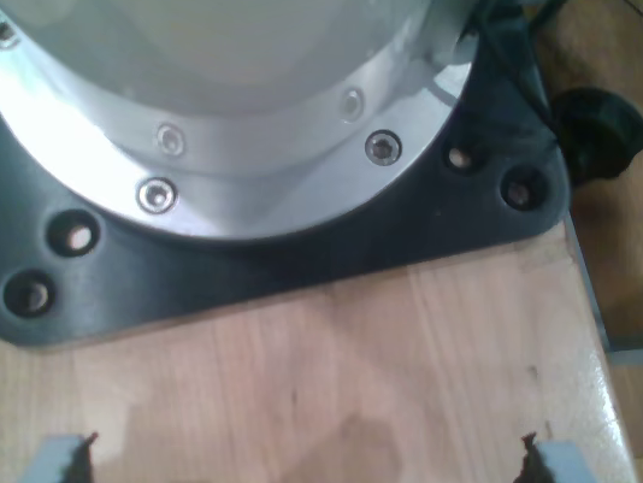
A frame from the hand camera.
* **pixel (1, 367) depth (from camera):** 177mm
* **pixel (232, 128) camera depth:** 151mm
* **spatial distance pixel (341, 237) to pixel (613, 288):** 808mm
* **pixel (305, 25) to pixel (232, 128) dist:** 38mm
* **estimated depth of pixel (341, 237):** 181mm
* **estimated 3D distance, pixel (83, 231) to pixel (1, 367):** 38mm
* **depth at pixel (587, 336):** 183mm
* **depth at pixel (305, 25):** 118mm
